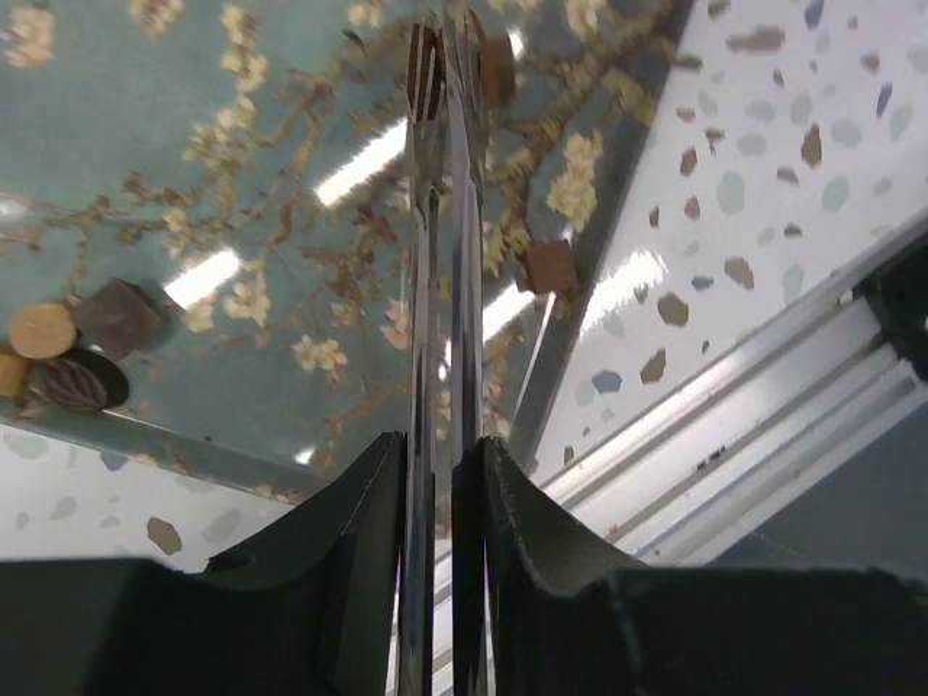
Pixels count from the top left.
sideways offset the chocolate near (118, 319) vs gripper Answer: left 5.5 inches
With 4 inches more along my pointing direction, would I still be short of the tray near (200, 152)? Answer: yep
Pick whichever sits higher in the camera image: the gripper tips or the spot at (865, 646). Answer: the gripper tips
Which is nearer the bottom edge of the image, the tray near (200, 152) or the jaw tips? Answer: the jaw tips
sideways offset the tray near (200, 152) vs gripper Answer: left 4.4 inches
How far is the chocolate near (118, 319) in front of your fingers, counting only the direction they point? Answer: 3.4 inches
